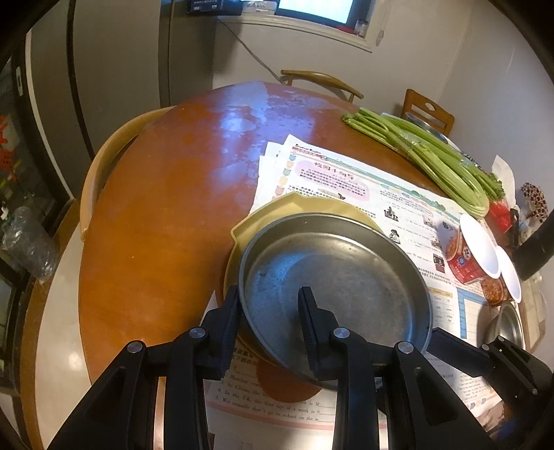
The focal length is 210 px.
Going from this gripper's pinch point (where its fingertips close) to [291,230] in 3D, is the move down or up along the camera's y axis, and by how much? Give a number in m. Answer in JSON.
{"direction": "up", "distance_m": 0.039}

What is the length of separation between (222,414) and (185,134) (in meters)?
0.354

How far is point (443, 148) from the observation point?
0.391 m

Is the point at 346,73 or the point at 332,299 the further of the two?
the point at 346,73

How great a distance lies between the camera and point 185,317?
0.144 m

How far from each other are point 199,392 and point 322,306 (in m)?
0.098

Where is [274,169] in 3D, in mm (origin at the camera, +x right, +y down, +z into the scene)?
(1, -86, 264)

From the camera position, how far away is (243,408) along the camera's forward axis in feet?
0.365

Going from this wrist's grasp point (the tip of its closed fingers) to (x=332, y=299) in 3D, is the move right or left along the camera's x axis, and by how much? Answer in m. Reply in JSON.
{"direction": "right", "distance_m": 0.040}

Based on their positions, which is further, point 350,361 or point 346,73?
point 346,73

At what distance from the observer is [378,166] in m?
0.335

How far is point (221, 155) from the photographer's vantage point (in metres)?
0.266

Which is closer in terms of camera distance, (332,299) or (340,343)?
(340,343)

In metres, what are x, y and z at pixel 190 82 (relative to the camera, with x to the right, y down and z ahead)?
(-0.395, -0.742, 0.771)

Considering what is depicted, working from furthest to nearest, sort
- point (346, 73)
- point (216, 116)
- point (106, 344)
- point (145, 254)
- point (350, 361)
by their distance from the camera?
point (346, 73) → point (216, 116) → point (145, 254) → point (106, 344) → point (350, 361)

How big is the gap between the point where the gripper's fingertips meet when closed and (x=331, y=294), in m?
0.041

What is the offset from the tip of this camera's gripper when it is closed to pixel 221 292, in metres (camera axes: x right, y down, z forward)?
(-0.041, 0.009, 0.031)

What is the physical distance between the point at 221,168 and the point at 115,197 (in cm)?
13.8

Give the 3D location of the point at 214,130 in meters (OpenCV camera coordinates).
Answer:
(-0.095, -0.172, 0.306)

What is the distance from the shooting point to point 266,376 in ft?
0.423

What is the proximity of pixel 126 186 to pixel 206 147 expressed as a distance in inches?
4.85

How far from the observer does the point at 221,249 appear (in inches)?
7.30

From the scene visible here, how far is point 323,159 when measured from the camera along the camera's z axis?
30.3 cm

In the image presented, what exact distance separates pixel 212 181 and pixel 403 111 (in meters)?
1.255

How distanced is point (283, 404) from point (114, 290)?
162mm

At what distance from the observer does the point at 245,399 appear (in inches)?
4.57

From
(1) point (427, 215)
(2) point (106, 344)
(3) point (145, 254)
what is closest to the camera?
(2) point (106, 344)
